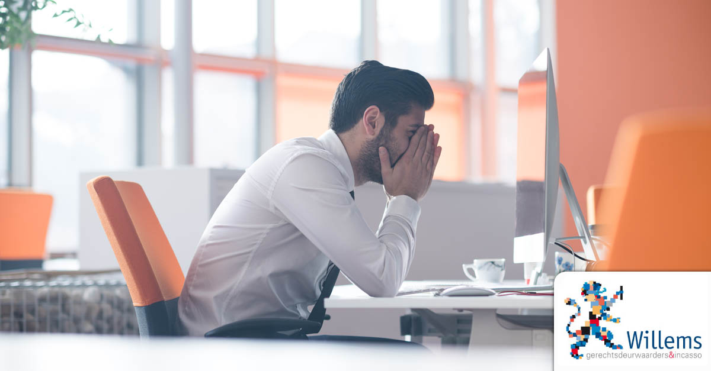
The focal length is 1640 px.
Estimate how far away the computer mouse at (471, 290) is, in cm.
332.8
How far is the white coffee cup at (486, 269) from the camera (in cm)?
379.7
